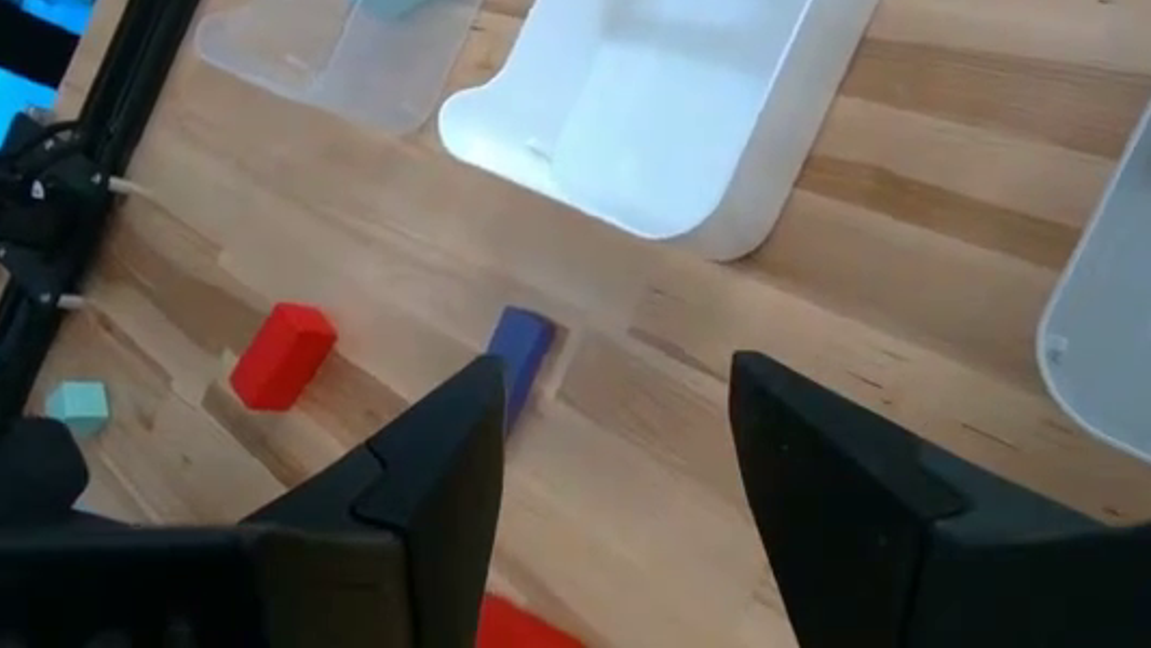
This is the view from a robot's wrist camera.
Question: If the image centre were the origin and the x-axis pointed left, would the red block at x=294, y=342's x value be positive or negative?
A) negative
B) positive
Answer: B

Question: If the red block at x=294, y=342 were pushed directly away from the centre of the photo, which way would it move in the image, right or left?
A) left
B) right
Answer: A

